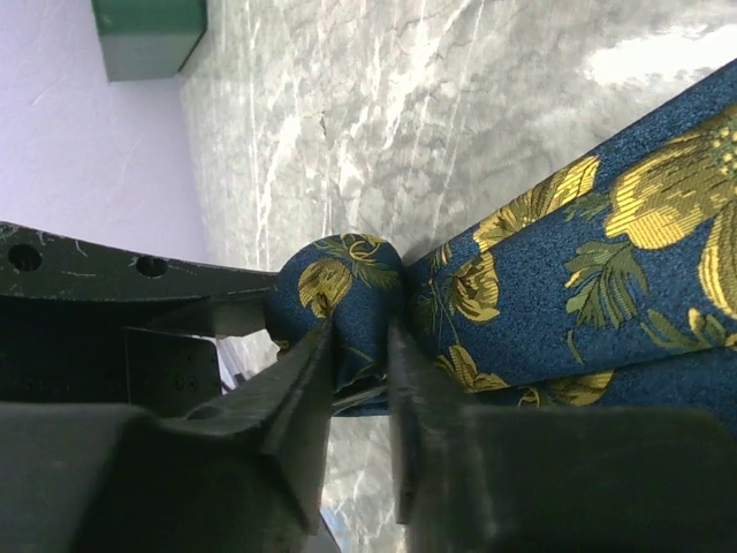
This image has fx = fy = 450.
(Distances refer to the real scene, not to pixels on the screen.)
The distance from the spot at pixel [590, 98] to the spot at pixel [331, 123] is five inches.
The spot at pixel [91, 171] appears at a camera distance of twenty-five inches.
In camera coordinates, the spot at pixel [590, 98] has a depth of four inches.
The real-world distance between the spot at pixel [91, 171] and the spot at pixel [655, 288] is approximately twenty-nine inches.
